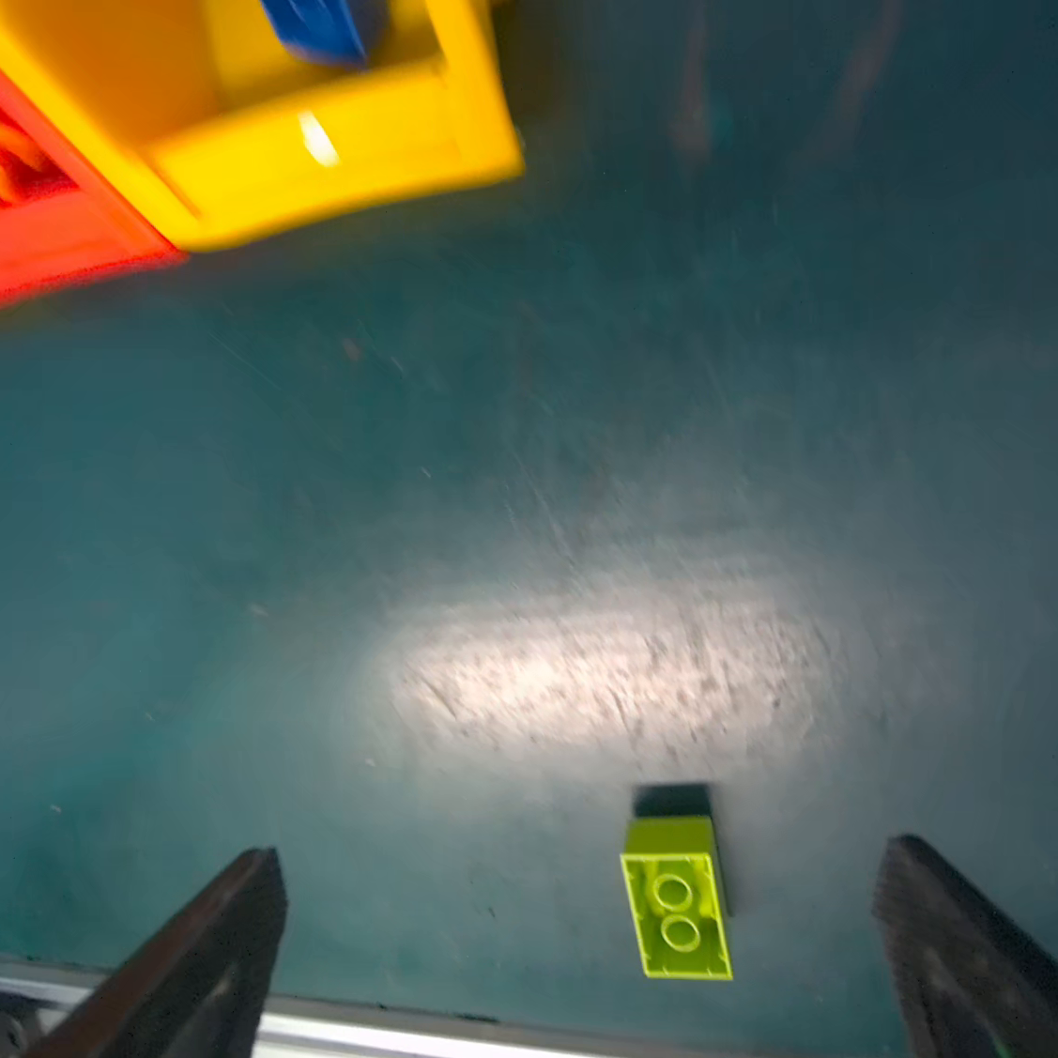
Q1. Estimate the distance between the camera and the lime green lego at pixel (668, 854).
(a) 449 millimetres
(b) 219 millimetres
(c) 1882 millimetres
(d) 919 millimetres
A1. (b) 219 millimetres

Q2. gripper aperture needed for the lime green lego at pixel (668, 854)?
(a) 33 millimetres
(b) 17 millimetres
A2. (a) 33 millimetres

